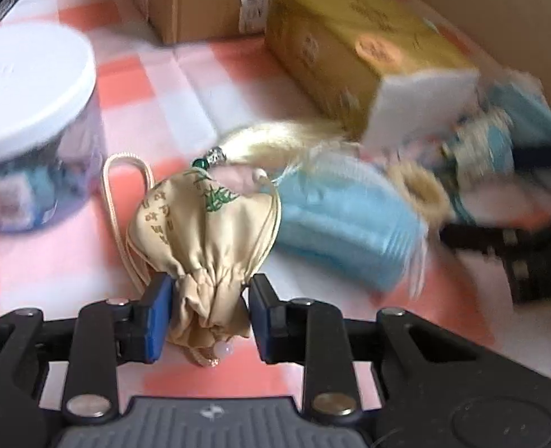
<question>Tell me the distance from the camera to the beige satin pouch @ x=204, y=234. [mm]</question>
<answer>139</answer>
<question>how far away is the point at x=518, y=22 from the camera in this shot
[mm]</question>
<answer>349</answer>
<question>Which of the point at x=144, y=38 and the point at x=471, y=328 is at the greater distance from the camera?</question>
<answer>point at x=144, y=38</answer>
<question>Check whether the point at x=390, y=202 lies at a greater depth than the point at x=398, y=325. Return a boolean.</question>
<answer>True</answer>
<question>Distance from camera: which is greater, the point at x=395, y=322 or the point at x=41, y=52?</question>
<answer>point at x=41, y=52</answer>
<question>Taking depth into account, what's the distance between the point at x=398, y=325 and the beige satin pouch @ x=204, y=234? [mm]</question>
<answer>74</answer>
